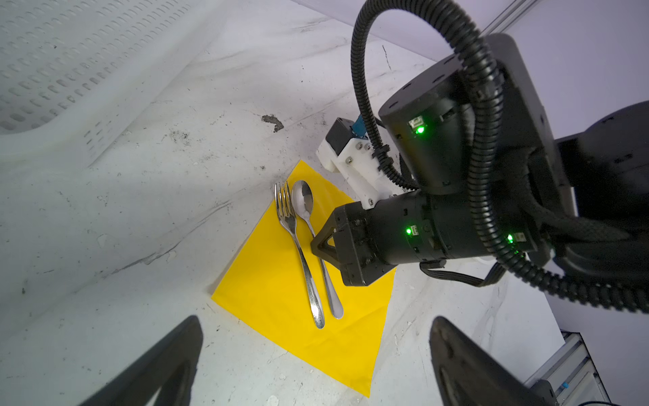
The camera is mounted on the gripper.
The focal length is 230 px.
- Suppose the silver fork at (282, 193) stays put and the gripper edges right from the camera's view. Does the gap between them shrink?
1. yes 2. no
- 2
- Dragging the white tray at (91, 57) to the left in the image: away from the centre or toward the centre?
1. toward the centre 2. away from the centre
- 2
